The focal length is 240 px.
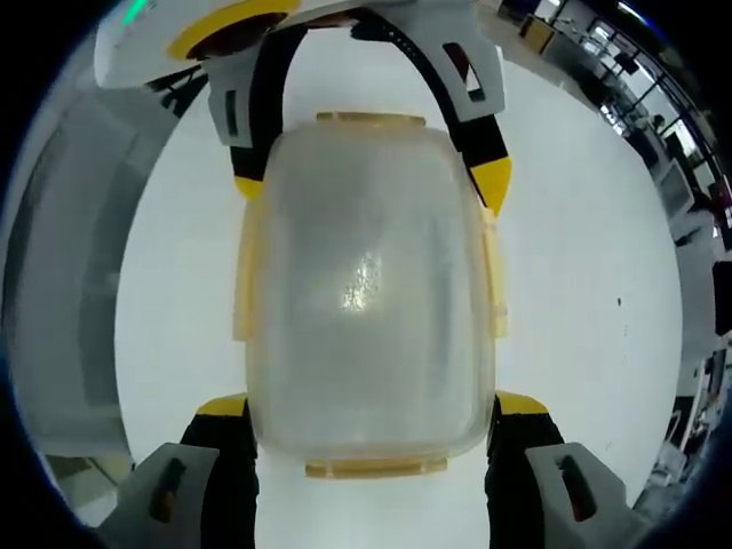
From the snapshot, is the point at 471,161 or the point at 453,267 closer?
the point at 471,161

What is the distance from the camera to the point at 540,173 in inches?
8.06

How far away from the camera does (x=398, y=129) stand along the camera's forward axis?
0.126 m

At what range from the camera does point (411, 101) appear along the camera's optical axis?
20.9cm

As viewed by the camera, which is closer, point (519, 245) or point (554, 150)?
point (519, 245)

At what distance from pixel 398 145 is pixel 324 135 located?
0.146 ft

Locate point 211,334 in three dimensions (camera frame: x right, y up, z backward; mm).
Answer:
(-119, -40, -152)

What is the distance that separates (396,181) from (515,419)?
131 millimetres

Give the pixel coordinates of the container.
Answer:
[366, 287]

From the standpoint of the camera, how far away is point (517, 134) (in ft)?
0.706

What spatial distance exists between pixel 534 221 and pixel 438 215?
13.9 centimetres

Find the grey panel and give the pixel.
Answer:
[69,287]

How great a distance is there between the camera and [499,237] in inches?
7.16

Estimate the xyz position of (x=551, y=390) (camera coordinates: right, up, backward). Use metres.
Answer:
(0.167, -0.100, -0.159)

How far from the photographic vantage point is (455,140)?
0.082 meters

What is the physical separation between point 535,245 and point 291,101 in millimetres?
290

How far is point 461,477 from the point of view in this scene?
14.1 centimetres

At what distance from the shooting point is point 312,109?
7.78 inches

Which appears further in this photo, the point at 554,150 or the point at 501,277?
the point at 554,150
